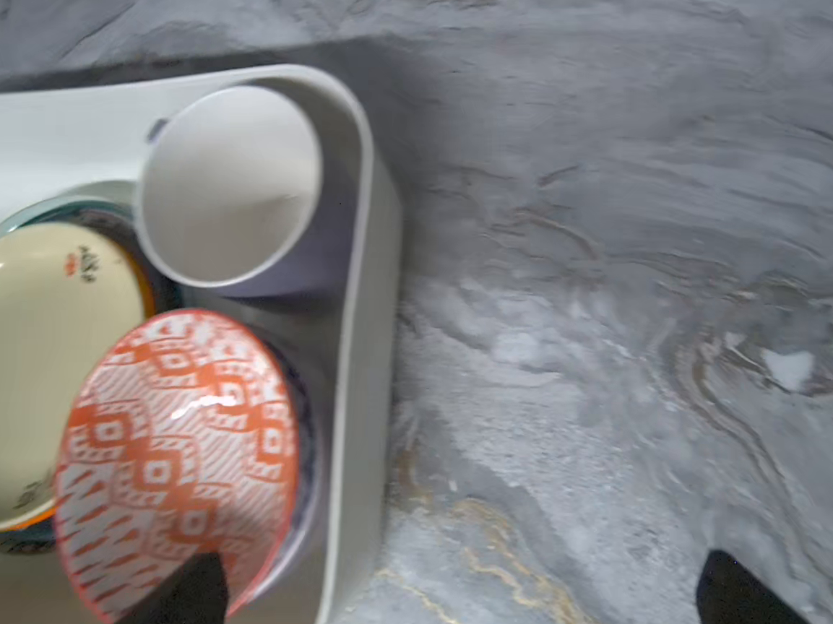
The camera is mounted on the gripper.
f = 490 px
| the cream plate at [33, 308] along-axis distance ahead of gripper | 19.4 centimeters |
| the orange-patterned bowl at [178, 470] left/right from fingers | 12.4 centimeters left |
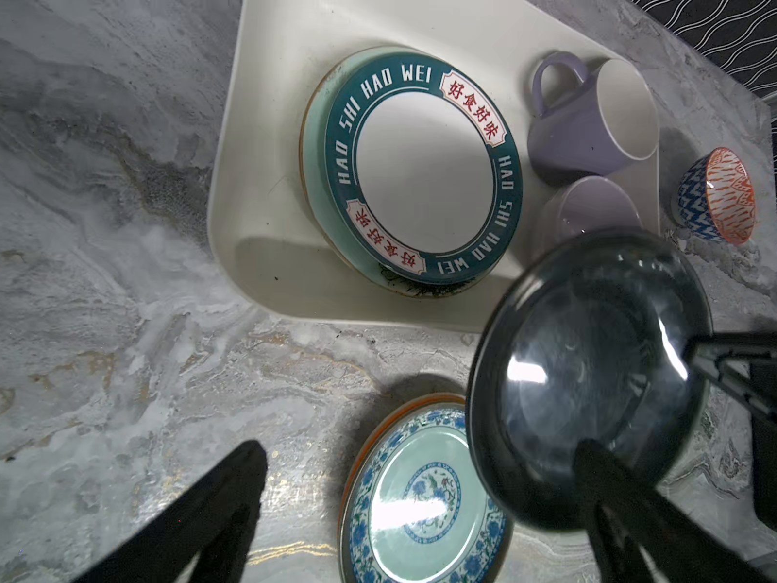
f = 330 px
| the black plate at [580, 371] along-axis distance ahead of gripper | 8.1 centimeters |
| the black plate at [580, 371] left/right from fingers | 9.1 centimeters right |
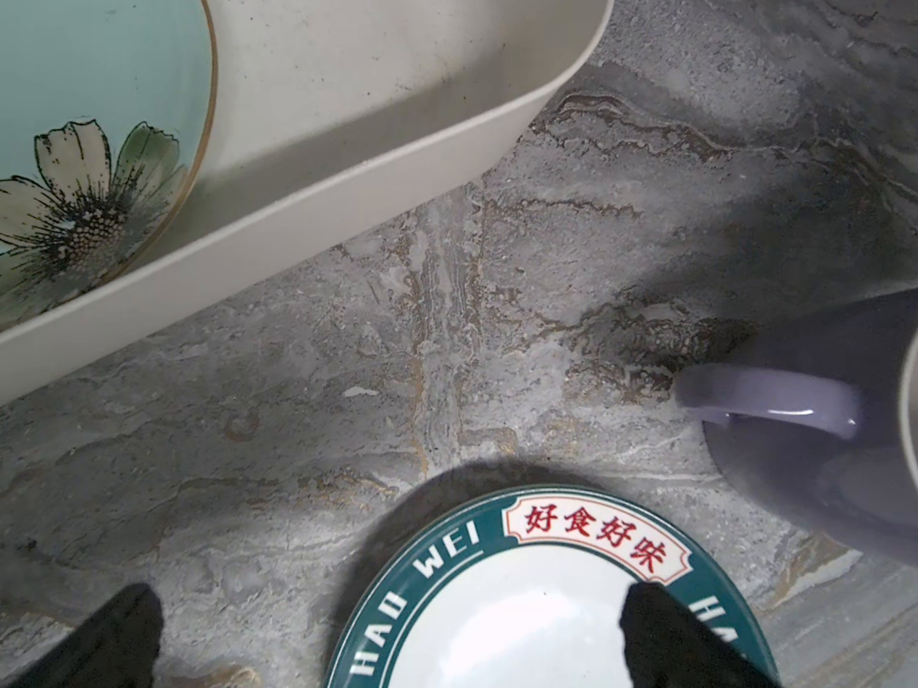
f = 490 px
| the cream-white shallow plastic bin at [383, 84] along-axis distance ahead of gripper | 18.7 centimeters |
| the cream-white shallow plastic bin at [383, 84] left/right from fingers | 0.3 centimeters left |
